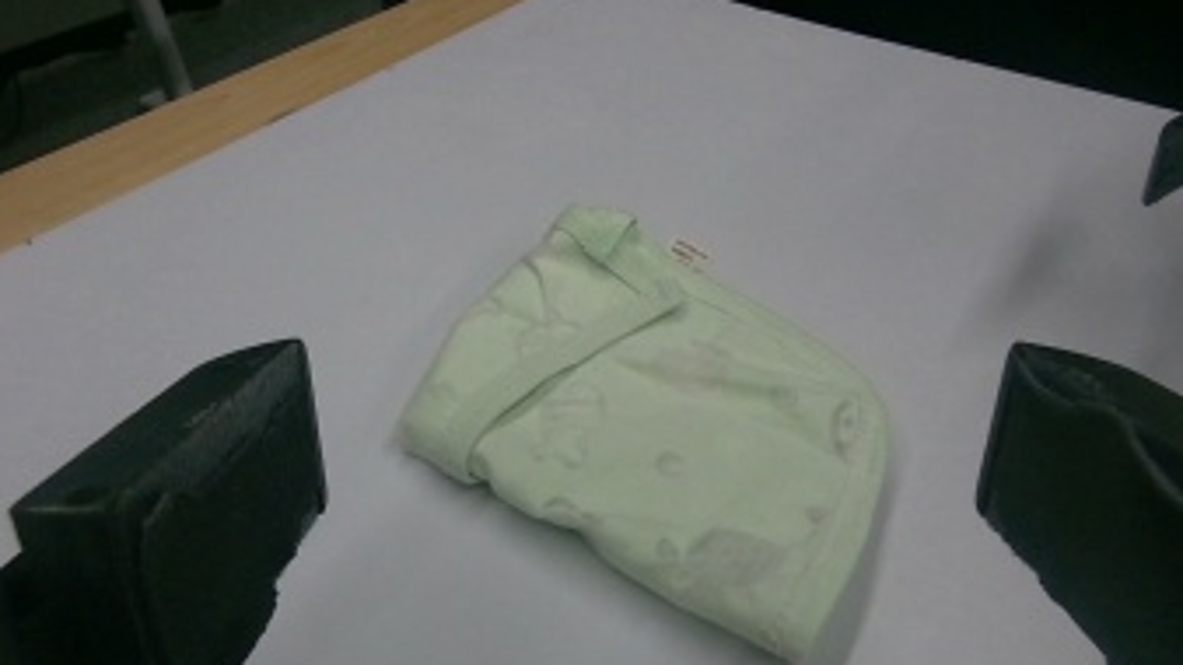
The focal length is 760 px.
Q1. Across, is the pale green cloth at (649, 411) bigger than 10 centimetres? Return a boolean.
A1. True

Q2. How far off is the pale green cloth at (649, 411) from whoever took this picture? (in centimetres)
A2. Roughly 22.8 centimetres from the viewpoint.

